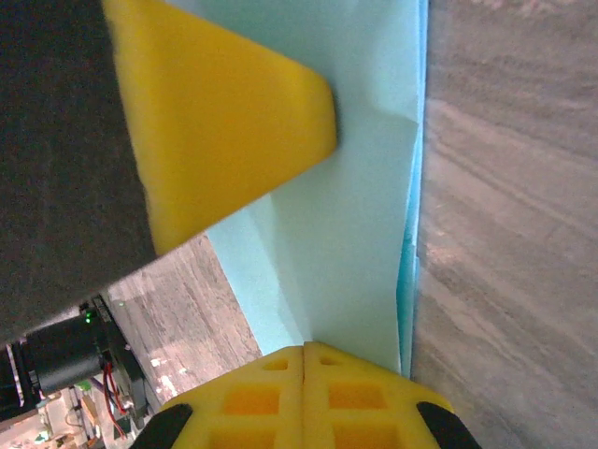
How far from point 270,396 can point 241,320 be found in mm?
57

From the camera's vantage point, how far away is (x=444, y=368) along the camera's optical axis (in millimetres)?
66

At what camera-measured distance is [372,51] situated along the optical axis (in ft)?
0.203

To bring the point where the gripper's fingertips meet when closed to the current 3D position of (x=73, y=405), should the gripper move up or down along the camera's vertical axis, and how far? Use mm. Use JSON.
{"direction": "down", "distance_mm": 522}

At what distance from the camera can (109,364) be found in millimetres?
348

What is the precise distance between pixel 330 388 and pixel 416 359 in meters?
0.018

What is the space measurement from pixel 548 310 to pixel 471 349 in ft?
0.049

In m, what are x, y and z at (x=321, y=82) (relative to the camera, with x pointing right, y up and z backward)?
(0.004, 0.026, -0.067)

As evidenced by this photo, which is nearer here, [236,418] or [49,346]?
[236,418]

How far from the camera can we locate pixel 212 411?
0.205 feet

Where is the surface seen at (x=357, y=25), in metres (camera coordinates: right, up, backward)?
(0.010, 0.035, -0.063)

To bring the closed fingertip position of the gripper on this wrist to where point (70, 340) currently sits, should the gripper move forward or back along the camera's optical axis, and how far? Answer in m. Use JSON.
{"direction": "forward", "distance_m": 0.240}

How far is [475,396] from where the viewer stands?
0.203 feet

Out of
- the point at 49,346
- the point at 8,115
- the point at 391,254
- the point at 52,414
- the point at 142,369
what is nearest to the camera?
the point at 8,115

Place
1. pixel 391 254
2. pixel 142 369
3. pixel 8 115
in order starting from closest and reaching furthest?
1. pixel 8 115
2. pixel 391 254
3. pixel 142 369

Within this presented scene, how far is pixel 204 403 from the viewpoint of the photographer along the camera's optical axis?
6.5 cm

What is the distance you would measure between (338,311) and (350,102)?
45 millimetres

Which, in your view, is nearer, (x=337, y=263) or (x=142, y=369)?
(x=337, y=263)

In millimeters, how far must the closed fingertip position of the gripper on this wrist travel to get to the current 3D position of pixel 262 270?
27

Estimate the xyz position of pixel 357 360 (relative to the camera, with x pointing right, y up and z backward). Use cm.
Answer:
(1.3, -3.0, -8.0)

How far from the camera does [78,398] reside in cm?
110.6

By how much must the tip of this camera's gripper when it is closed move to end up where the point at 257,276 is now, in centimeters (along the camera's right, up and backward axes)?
(-1.4, 2.0, -1.3)

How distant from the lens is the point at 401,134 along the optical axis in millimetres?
61

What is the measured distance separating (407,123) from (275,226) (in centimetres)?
4.5

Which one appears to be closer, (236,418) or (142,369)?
(236,418)

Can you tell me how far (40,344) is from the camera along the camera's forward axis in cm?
32.0
